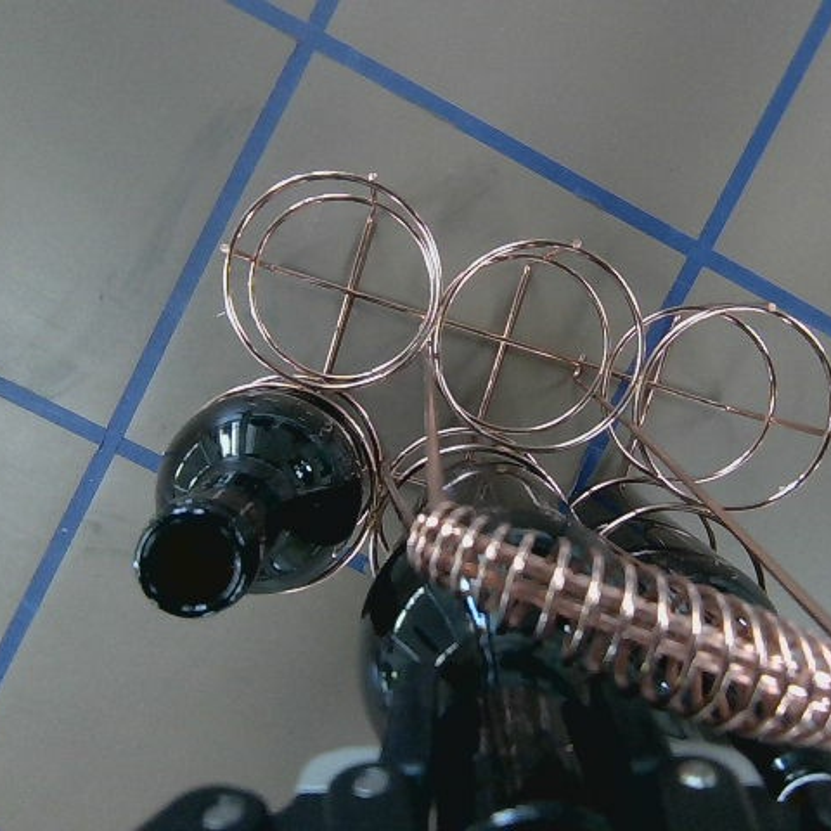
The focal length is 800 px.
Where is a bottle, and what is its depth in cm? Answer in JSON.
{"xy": [262, 483], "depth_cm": 23.9}
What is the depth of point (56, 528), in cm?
43.8
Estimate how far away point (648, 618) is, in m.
0.128
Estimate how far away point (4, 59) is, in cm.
40.7
